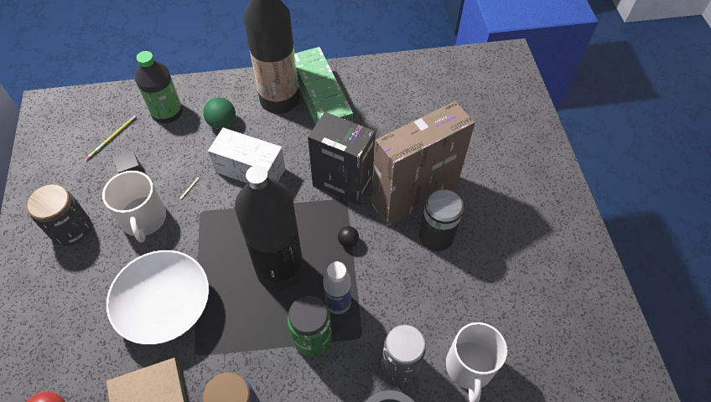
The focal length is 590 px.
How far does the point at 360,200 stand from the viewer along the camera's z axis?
3.802ft

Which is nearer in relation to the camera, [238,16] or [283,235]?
[283,235]

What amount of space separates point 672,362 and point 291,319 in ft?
4.364

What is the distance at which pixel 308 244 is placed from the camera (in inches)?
43.67

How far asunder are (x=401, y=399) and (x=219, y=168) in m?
0.572

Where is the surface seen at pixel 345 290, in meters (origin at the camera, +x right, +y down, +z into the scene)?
(-0.016, 0.146, 0.960)

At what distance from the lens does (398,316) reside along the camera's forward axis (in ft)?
3.404

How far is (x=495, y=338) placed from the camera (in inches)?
37.21

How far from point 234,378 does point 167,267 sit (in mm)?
309

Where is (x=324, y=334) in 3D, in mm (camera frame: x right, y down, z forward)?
(-49, 212, 930)

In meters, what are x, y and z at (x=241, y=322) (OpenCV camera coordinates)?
(-0.201, 0.213, 1.029)

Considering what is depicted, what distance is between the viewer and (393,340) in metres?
0.901

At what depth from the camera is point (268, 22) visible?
3.513ft

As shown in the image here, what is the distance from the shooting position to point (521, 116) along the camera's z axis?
4.190 ft

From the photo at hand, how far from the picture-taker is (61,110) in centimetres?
127.7

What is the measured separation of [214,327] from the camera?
1024 millimetres

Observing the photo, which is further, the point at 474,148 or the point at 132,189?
the point at 474,148

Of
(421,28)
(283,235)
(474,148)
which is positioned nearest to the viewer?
(283,235)

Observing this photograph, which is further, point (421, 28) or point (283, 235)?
point (421, 28)

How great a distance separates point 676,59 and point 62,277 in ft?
7.654

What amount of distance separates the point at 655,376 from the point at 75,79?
218.1cm

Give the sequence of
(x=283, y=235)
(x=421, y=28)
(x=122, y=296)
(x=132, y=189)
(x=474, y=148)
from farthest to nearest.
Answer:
(x=421, y=28), (x=474, y=148), (x=132, y=189), (x=122, y=296), (x=283, y=235)

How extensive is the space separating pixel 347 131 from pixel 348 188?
125 mm
